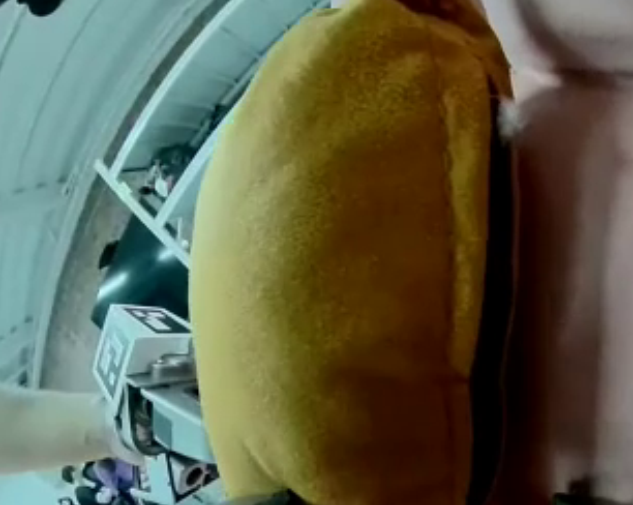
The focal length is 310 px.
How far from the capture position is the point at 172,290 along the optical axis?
2281 mm

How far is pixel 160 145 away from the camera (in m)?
1.985

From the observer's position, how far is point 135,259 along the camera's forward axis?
2.345 meters

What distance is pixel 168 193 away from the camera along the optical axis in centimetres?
174.1

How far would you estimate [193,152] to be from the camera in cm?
183.2
